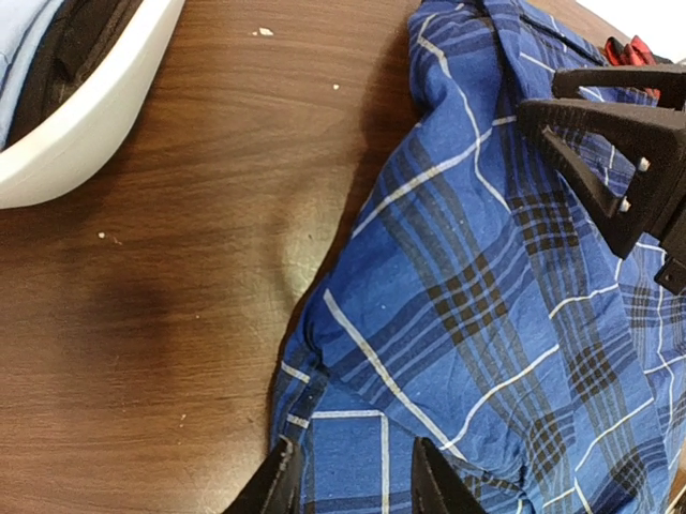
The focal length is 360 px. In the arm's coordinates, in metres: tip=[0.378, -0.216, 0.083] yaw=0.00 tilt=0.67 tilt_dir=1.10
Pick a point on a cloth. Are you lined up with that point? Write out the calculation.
Cloth: pixel (477, 321)
Where the gripper would land, going straight down: (313, 413)
Gap right in the image ≈ 0.079 m
Gap up in the image ≈ 0.038 m
Image right, in the arm's axes = (cos(yaw), sin(yaw)) = (cos(0.00), sin(0.00)) = (1.000, 0.000)
Image up, in the arm's axes = (-sin(yaw), cos(yaw)) = (0.000, 1.000)
Move = gap right · image right + gap up · image up = 0.079 · (1.000, 0.000) + 0.038 · (0.000, 1.000) = (0.079, 0.038) m
New position = tip + move = (0.378, -0.216) + (0.079, 0.038) = (0.457, -0.178) m
Distance to move = √(0.079² + 0.038²) = 0.088 m
Lined up (within 0.02 m)? 0.088 ≥ 0.02, so no
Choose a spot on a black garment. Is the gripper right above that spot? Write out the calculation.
Black garment: pixel (87, 27)
Where the gripper would land, going straight down: (313, 413)
Gap right in the image ≈ -0.121 m
Gap up in the image ≈ 0.166 m
Image right, in the arm's axes = (cos(yaw), sin(yaw)) = (cos(0.00), sin(0.00)) = (1.000, 0.000)
Image up, in the arm's axes = (-sin(yaw), cos(yaw)) = (0.000, 1.000)
Move = gap right · image right + gap up · image up = -0.121 · (1.000, 0.000) + 0.166 · (0.000, 1.000) = (-0.121, 0.166) m
New position = tip + move = (0.378, -0.216) + (-0.121, 0.166) = (0.257, -0.050) m
Distance to move = √((-0.121)² + 0.166²) = 0.205 m
Lined up (within 0.02 m)? 0.205 ≥ 0.02, so no
